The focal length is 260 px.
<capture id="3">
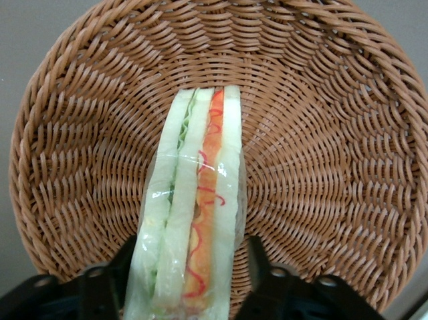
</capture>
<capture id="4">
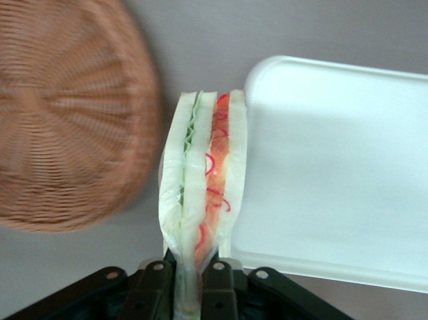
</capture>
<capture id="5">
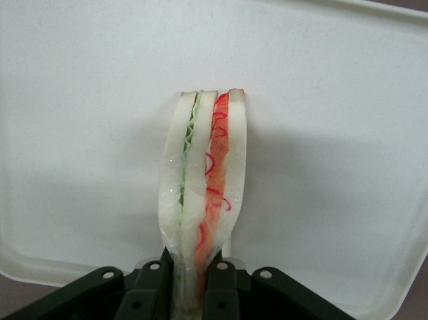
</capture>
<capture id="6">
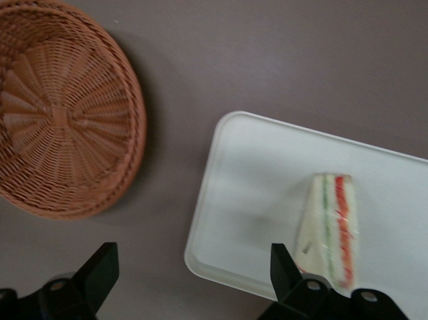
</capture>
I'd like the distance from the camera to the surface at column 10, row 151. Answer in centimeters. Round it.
41 centimetres.
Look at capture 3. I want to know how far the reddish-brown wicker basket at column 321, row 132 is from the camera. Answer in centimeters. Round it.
21 centimetres.
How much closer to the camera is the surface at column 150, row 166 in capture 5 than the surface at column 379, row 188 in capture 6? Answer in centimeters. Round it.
14 centimetres.
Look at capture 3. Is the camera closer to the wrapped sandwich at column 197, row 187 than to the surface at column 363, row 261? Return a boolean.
True
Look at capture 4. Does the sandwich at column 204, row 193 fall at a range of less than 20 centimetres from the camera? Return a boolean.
True
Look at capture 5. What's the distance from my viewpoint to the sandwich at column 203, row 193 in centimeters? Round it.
13 centimetres.
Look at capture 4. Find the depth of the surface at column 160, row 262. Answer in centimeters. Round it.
12 centimetres.
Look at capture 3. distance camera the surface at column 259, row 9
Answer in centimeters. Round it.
16 centimetres.
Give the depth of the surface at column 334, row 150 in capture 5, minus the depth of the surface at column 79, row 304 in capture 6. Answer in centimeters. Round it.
12 centimetres.
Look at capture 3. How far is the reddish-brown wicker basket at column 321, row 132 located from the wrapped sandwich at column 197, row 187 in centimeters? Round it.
12 centimetres.
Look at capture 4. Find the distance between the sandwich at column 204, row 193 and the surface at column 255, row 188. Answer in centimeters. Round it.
20 centimetres.
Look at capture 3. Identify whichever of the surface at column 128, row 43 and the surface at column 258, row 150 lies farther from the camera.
The surface at column 258, row 150.
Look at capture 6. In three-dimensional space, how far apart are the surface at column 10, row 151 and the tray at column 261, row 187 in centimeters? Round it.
40 centimetres.
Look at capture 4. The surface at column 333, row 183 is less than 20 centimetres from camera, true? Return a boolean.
False
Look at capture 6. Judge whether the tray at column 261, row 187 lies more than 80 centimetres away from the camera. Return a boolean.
False
